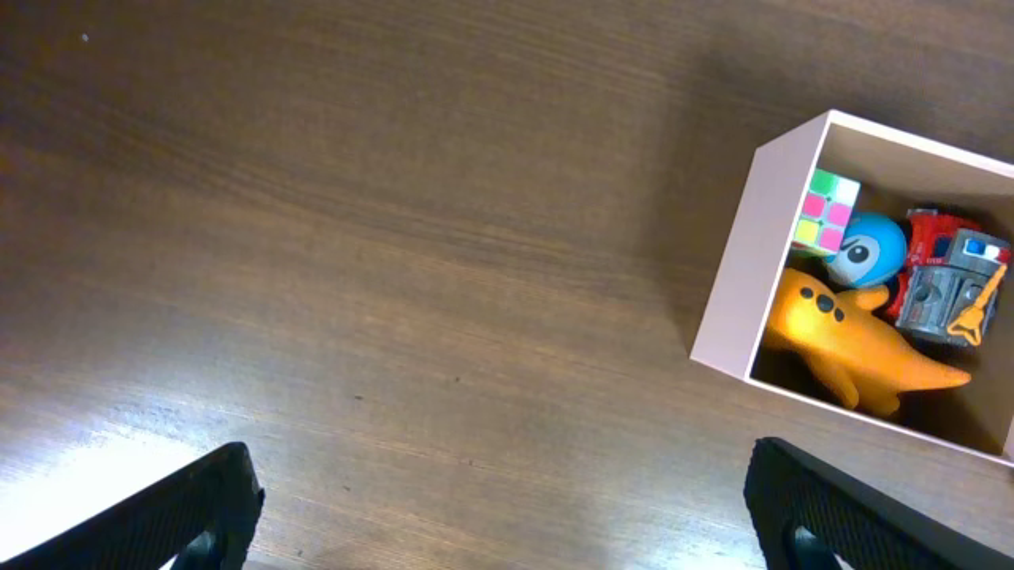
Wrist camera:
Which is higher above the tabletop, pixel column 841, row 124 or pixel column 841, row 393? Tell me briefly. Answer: The one that's higher is pixel column 841, row 124.
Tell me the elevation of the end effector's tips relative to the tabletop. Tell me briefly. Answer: The tool tip's height over the tabletop is 340 mm.
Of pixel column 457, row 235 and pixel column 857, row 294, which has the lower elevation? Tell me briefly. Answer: Of pixel column 457, row 235 and pixel column 857, row 294, pixel column 457, row 235 is lower.
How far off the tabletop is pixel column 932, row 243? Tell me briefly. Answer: Measured up from the tabletop, pixel column 932, row 243 is at 53 mm.
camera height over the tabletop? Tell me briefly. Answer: The lens's height over the tabletop is 435 mm.
